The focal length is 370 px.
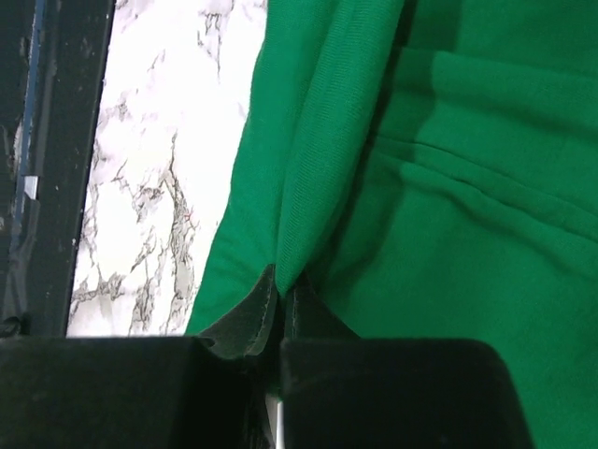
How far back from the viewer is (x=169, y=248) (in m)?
0.199

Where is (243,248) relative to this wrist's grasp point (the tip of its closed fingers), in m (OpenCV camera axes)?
(-0.020, -0.010, 0.016)

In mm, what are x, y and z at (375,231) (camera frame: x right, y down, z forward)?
(28, 2, 140)

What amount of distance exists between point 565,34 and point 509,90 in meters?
0.023

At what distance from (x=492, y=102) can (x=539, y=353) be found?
8.4 cm

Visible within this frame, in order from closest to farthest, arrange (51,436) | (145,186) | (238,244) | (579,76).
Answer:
1. (51,436)
2. (579,76)
3. (238,244)
4. (145,186)

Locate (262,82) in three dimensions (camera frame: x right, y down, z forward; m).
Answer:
(-0.015, -0.056, 0.143)

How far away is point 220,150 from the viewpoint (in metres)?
0.180

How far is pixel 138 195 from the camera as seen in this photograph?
206mm

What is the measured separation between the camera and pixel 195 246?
7.54 inches

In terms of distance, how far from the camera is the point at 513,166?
12.0cm

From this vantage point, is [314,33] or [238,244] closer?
[314,33]

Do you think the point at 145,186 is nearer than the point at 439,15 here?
No

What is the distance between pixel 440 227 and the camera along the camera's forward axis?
0.432 feet

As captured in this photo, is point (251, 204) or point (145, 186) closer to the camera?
point (251, 204)

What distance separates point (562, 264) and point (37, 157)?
0.294 m

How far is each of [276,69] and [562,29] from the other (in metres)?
0.094

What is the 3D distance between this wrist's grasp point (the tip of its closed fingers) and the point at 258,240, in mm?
20

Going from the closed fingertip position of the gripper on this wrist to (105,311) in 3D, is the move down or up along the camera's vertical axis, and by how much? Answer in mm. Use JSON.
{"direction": "down", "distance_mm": 34}

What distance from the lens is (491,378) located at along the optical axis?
1.24 inches

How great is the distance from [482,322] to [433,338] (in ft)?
0.060

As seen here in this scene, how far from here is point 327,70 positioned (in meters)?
0.119

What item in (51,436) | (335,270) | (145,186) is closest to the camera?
(51,436)

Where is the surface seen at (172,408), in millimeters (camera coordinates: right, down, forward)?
(-11, 15, 31)

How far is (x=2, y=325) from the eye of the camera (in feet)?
0.893

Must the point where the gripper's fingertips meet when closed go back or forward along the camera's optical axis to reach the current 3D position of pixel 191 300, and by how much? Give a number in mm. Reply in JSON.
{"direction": "forward", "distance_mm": 47}

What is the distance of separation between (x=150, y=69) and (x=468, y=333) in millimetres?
196
